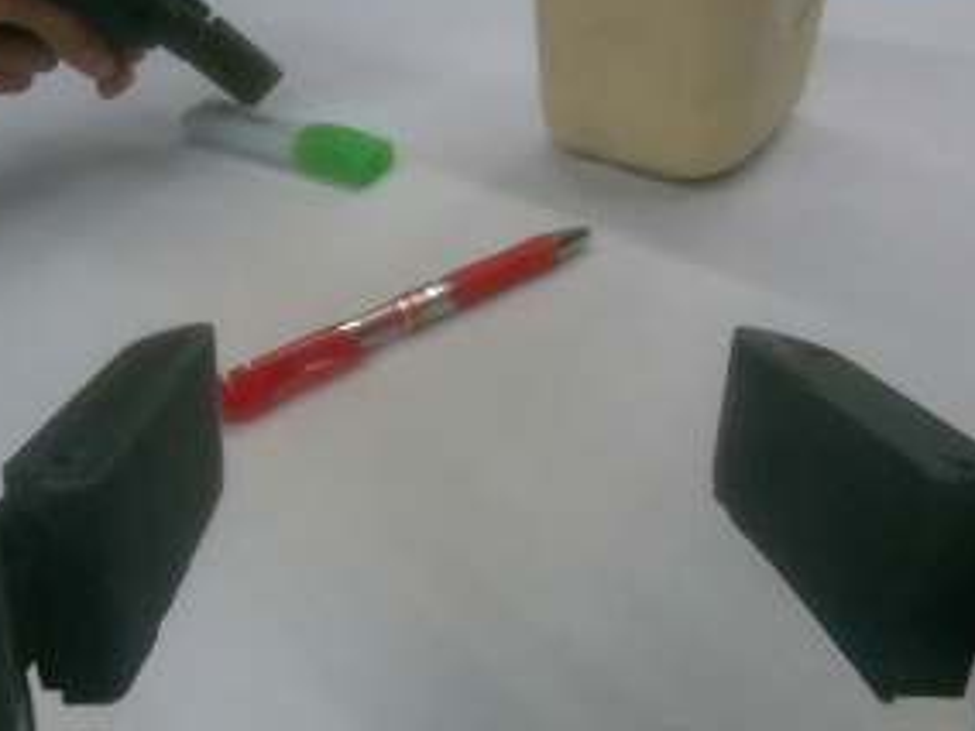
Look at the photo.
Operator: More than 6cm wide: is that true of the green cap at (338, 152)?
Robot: Nope.
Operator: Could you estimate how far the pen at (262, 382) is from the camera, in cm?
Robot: About 22.3cm.
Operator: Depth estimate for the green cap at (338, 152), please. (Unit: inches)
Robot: Estimated at 12.4in.
